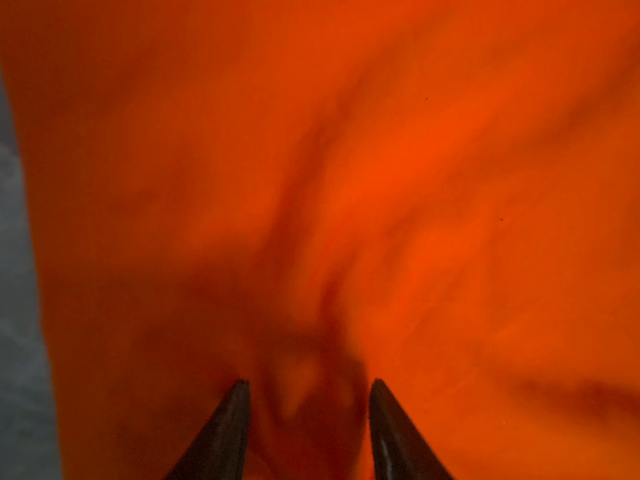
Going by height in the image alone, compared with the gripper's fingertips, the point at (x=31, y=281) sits higher.
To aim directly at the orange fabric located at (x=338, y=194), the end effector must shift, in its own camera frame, up.
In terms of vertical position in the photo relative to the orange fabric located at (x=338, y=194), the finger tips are further down.
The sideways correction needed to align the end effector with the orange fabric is 11 mm to the right.
